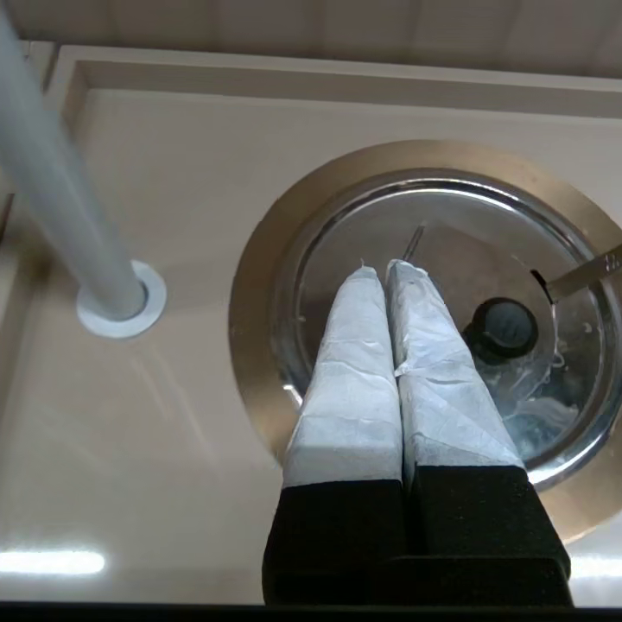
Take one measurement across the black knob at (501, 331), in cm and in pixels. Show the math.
Real span ≈ 4.0 cm
Opposite edges: (486, 302), (514, 357)
Apparent span = √((514 − 486)² + (357 − 302)²) = 62 px
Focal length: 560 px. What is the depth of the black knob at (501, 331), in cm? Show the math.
Distance = focal length × real span ÷ apparent span = 560 × 4.0 ÷ 62 = 36.1 cm
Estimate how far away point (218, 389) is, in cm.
35.3
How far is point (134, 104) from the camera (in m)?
0.44
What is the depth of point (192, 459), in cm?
33.4
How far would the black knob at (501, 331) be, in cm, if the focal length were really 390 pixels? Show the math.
Distance = focal length × real span ÷ apparent span = 390 × 4.0 ÷ 62 = 25.2 cm
